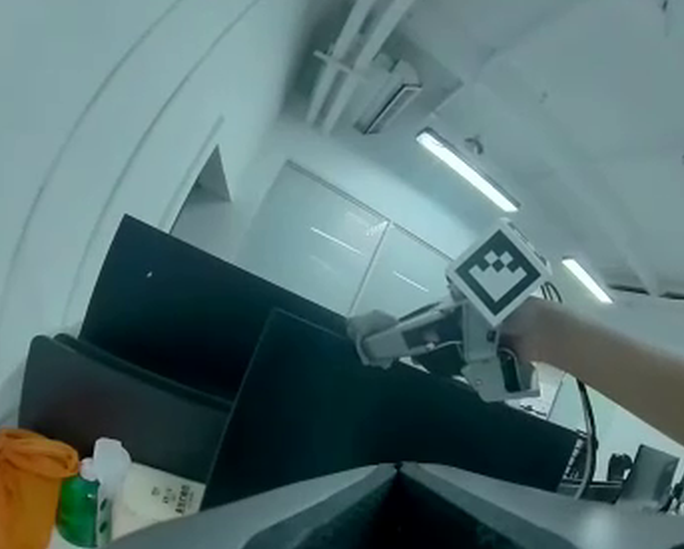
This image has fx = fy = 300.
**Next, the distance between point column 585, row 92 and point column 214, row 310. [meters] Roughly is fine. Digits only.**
2.97

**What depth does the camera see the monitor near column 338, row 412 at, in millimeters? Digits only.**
318

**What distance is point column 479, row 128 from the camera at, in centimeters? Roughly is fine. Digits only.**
291

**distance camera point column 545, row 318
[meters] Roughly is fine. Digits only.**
0.23

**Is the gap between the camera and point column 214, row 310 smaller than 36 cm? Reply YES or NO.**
NO

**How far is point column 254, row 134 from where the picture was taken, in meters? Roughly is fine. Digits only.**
2.31

